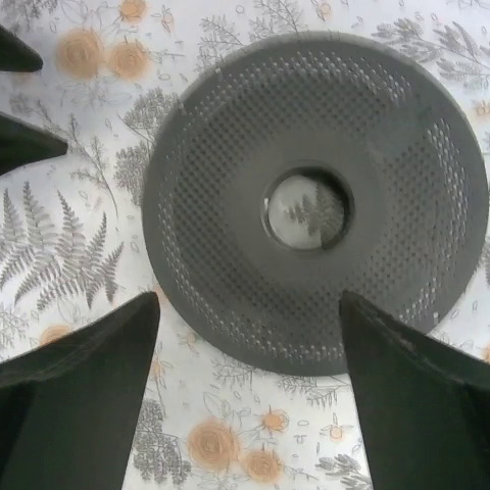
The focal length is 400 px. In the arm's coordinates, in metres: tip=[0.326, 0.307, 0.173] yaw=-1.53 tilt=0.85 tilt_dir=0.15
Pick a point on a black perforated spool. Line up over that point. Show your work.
Black perforated spool: pixel (339, 106)
Going straight down, the gripper lands at: (269, 277)
Gap right in the picture ≈ 0.040 m
Gap up in the picture ≈ 0.098 m
Picture right, in the arm's axes = (cos(yaw), sin(yaw)) = (cos(-1.53), sin(-1.53)) = (0.041, -0.999)
Picture up, in the arm's axes = (-sin(yaw), cos(yaw)) = (0.999, 0.041)
Move = gap right * picture right + gap up * picture up = 0.040 * (0.041, -0.999) + 0.098 * (0.999, 0.041) = (0.100, -0.036) m
Target = tip + move = (0.326, 0.307) + (0.100, -0.036) = (0.426, 0.271) m
Distance to move = sqrt(0.100^2 + (-0.036)^2) = 0.106 m
Lined up before the move (within 0.02 m)? 0.106 >= 0.02, so no
